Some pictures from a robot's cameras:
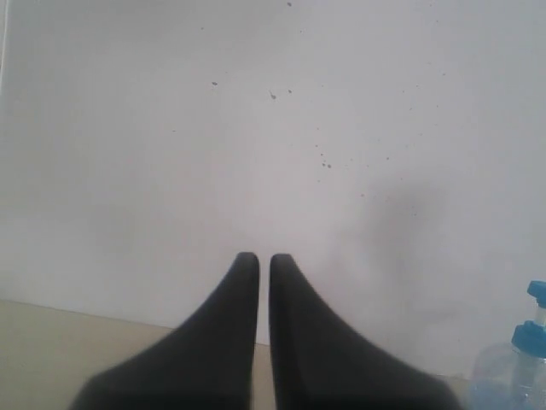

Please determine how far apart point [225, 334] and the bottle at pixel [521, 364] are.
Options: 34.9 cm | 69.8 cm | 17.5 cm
34.9 cm
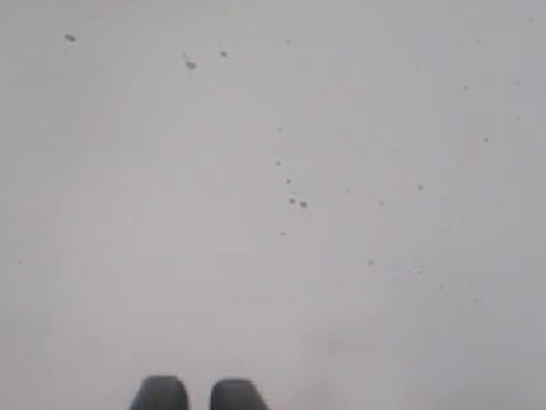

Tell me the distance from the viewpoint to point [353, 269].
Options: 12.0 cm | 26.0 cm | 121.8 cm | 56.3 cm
56.3 cm
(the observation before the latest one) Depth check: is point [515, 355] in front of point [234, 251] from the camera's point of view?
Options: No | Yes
Yes
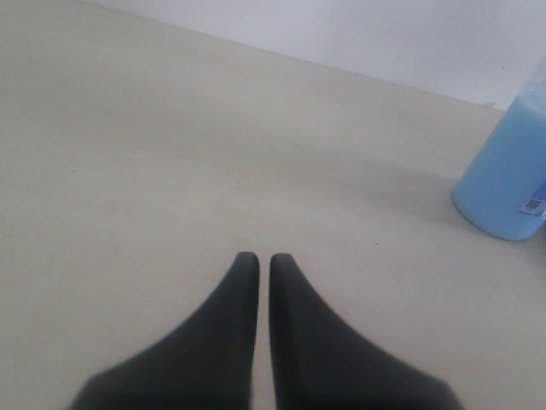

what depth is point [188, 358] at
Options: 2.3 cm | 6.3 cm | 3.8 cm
6.3 cm
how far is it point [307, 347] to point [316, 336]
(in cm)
0.5 cm.
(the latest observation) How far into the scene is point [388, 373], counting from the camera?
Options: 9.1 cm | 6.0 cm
6.0 cm
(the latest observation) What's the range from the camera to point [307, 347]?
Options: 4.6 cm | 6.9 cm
6.9 cm
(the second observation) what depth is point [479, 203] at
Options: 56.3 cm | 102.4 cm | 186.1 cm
56.3 cm
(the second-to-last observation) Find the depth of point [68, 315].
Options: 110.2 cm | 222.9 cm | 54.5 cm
54.5 cm
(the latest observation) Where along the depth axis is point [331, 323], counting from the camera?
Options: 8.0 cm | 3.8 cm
8.0 cm
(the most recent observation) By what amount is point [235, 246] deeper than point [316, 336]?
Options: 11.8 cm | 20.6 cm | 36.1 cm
20.6 cm
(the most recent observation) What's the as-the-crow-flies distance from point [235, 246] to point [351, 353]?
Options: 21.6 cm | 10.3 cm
21.6 cm
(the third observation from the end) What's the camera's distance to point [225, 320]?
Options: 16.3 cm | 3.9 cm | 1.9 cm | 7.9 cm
7.9 cm
